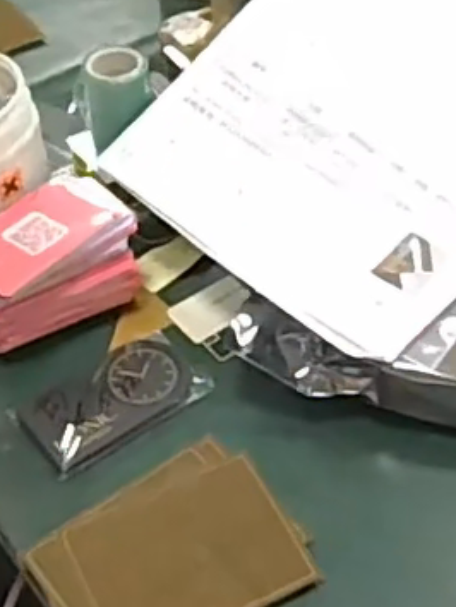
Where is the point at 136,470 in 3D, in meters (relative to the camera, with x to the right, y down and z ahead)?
(-0.046, 0.083, 0.489)

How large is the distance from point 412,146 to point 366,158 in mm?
27

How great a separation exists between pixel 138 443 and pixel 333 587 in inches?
4.85

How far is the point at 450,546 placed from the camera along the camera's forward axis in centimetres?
46.2

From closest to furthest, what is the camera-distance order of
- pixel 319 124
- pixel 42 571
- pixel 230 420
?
1. pixel 42 571
2. pixel 230 420
3. pixel 319 124

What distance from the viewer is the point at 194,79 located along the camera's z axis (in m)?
0.58

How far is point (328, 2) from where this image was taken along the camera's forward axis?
579 mm

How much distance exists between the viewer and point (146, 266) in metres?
0.59

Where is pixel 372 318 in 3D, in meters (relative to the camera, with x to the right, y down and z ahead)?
(0.073, 0.007, 0.493)

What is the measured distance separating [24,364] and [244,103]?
19.3 cm

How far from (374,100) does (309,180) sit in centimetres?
6.3

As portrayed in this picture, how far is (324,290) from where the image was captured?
507mm

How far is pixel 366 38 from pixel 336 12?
0.02 metres

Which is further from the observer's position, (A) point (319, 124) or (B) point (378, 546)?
(A) point (319, 124)

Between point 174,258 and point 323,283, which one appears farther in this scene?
point 174,258

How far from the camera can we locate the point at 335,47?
0.57 metres

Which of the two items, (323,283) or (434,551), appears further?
(323,283)

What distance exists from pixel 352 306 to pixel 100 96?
0.684 feet

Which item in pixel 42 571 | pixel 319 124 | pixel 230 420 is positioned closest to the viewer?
pixel 42 571

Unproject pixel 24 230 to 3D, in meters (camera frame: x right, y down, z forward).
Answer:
(-0.111, -0.040, 0.537)

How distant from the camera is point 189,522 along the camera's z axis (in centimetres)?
46.3

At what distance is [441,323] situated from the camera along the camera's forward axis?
49.6cm

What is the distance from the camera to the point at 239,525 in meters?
0.46
